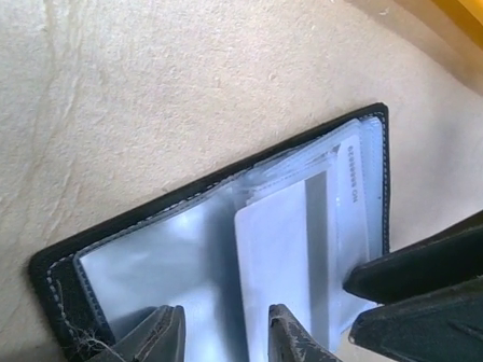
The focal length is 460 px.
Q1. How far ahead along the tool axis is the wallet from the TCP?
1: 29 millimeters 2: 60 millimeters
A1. 1

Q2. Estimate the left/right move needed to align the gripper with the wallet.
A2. 9 millimeters to the right

